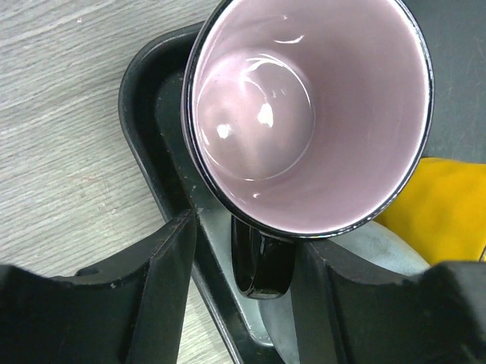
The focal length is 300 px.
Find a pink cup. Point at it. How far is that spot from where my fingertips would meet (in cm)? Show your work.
Where the fingertips would meet: at (238, 217), depth: about 14.9 cm
Pink cup: at (307, 94), depth: about 15.6 cm
Forward = object depth - fingertip depth = 15.6 - 14.9 = 0.7 cm
Right of the fingertips: about 3.6 cm
Down from the fingertips: about -6.4 cm
Total distance = sqrt(forward^2 + right^2 + down^2) = sqrt(0.7^2 + 3.6^2 + (-6.4)^2) = 7.4 cm
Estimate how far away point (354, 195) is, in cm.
12.0
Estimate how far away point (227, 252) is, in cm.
19.6
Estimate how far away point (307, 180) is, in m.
0.145
